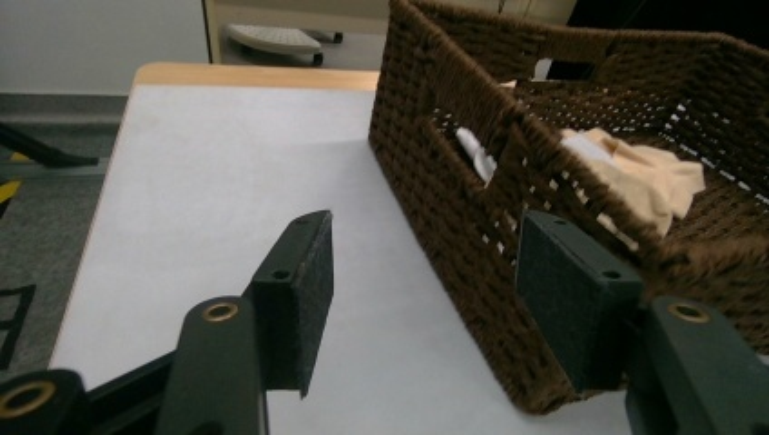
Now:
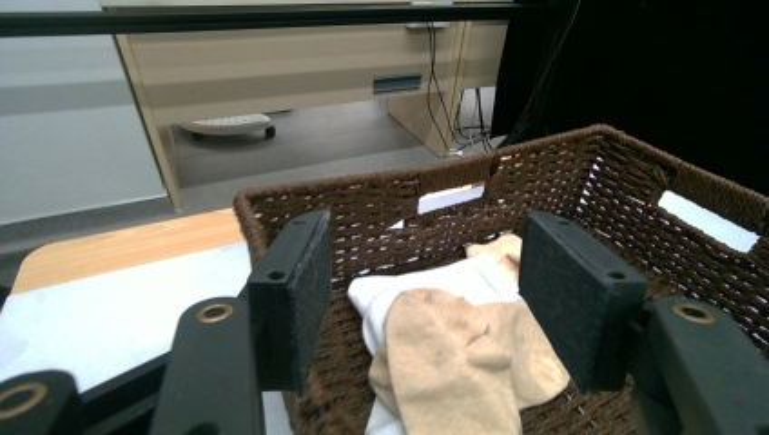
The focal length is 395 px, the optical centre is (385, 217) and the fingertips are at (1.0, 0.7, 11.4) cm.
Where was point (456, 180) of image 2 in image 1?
[575, 51]
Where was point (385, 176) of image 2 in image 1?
[519, 22]
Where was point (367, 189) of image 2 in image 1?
[498, 32]
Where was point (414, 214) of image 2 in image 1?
[528, 77]
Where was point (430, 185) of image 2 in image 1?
[552, 49]
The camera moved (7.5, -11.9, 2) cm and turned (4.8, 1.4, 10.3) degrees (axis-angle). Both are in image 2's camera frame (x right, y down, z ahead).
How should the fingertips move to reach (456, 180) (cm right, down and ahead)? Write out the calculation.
Match in image 1: (575, 51)
Lens distortion: small
Corrected for the turn = (575, 51) rotated by (-4.8, -1.4, -10.3) degrees = (529, 61)
Disparity in y = 61 - 180 = -119 px
Pixels from centre = 61 - 217 = -156 px
Depth = (focal length × move down - pixels from centre × move ahead) / disparity = (395 × (-11.9) - (-156) × 2) / (-119) = (-4700.5 - (-312)) / (-119) = -4388.5 / (-119) = 36.9 cm
Right of the camera = (x - centre x) × depth / focal length = (456 - 385) × 36.9 / 395 = 6.6 cm
Down from the camera = (y - centre y) × depth / focal length = (180 - 217) × 36.9 / 395 = -3.5 cm
Offset = (right, down, depth) - fingertips = (6.6, -3.5, 36.9) - (1.0, 0.7, 11.4) = (5.6, -4.2, 25.5) cm
Between the fingers? no
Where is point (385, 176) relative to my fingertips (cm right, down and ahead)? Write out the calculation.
Match in image 1: (519, 22)
Lens distortion: small
Corrected for the turn = (519, 22) rotated by (-4.8, -1.4, -10.3) degrees = (471, 44)
Disparity in y = 44 - 176 = -132 px
Pixels from centre = 44 - 217 = -173 px
Depth = (focal length × move down - pixels from centre × move ahead) / disparity = (395 × (-11.9) - (-173) × 2) / (-132) = (-4700.5 - (-346)) / (-132) = -4354.5 / (-132) = 33.0 cm
Right of the camera = (x - centre x) × depth / focal length = (385 - 385) × 33.0 / 395 = 0.0 cm
Down from the camera = (y - centre y) × depth / focal length = (176 - 217) × 33.0 / 395 = -3.4 cm
Offset = (right, down, depth) - fingertips = (0.0, -3.4, 33.0) - (1.0, 0.7, 11.4) = (-1.0, -4.1, 21.6) cm
Between the fingers? no
